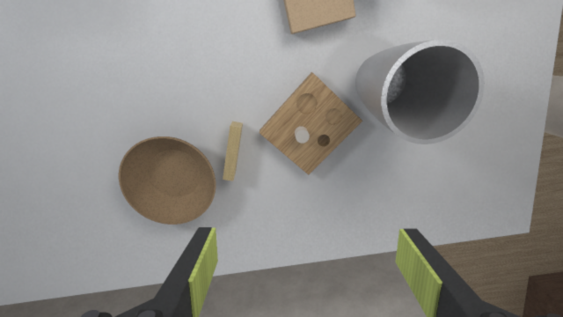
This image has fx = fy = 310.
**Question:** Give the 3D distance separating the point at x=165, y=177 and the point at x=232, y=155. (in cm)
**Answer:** 9

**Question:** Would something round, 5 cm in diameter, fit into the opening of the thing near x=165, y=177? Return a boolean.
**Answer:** true

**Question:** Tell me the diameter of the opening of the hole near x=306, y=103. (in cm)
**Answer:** 2

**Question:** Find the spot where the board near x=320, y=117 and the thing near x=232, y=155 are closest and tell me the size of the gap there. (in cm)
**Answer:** 2

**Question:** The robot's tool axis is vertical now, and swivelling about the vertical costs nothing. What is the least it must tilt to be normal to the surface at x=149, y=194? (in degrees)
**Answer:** 42

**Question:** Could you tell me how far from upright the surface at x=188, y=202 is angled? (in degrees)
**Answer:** 48

